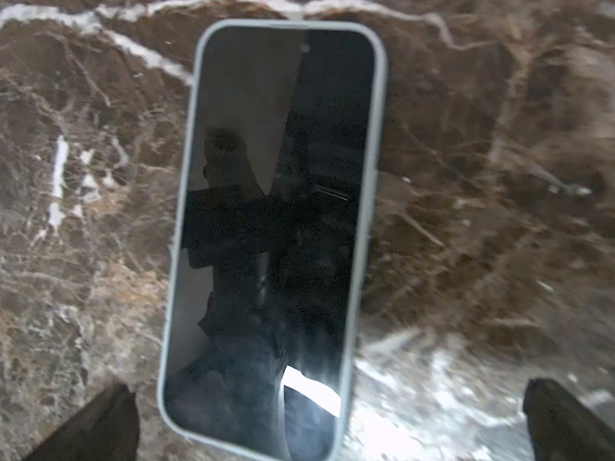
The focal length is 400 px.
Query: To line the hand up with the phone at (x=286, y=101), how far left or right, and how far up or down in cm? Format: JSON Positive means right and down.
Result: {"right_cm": -1.7, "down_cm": -4.5}
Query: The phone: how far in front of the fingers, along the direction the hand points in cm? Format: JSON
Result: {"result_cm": 8.1}
